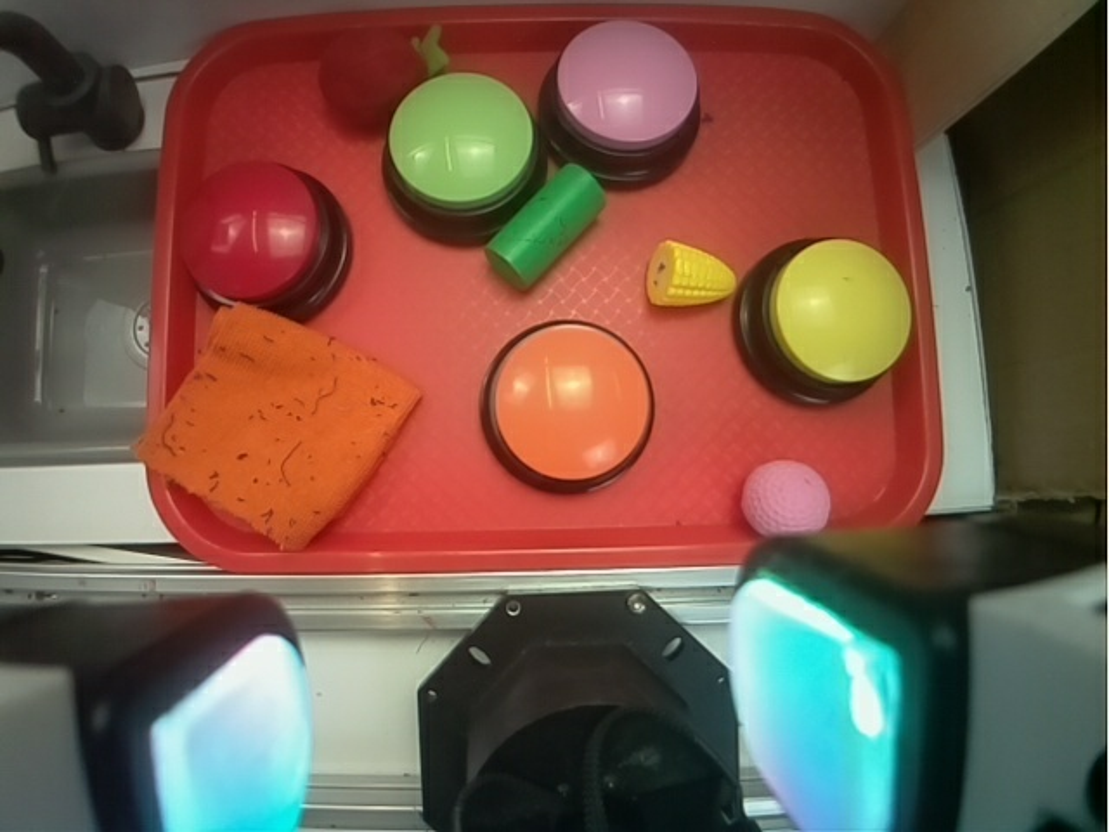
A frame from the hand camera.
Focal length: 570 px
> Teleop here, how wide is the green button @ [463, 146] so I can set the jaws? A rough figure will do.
74 millimetres
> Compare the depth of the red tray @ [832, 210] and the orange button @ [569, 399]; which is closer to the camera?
the orange button
